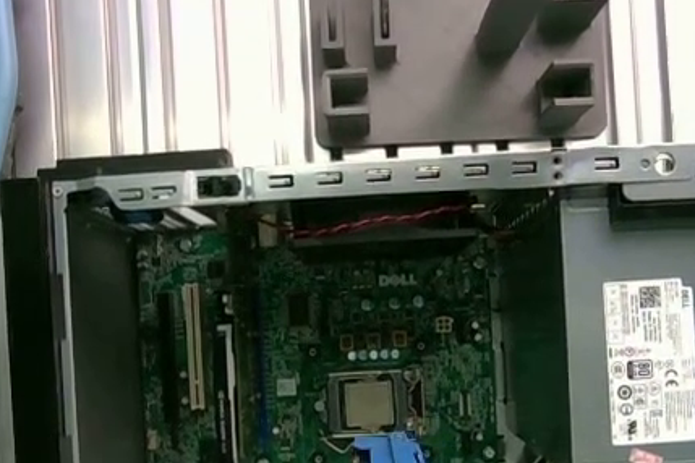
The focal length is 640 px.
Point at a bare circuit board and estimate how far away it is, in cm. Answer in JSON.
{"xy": [281, 353], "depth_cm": 44.4}
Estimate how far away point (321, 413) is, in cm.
44.3
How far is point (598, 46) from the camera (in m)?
0.454
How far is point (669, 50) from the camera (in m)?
0.459
